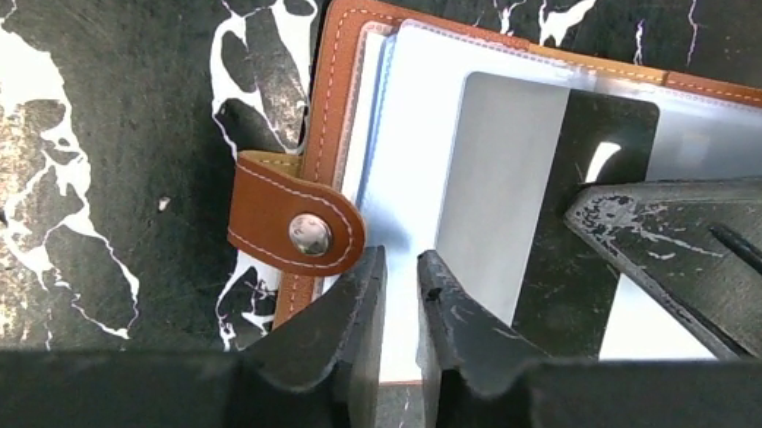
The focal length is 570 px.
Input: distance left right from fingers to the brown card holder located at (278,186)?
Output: left: 1.0in
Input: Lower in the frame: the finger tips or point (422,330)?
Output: point (422,330)
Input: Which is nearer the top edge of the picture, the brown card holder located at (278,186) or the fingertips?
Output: the brown card holder located at (278,186)
